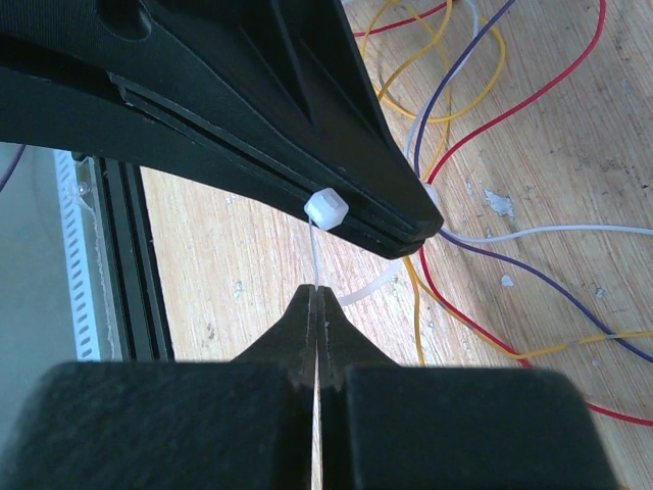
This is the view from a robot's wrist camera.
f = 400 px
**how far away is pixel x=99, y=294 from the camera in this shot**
36.0 cm.

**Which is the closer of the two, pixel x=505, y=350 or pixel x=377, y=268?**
Pixel x=505, y=350.

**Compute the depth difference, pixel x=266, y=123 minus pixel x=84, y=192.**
-30.3 cm.

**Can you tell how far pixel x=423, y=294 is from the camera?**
20.0 cm.

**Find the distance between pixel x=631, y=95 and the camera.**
16.1 cm.

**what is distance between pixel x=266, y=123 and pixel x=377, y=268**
14.0 cm.

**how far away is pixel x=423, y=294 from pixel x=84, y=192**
35.4 cm.

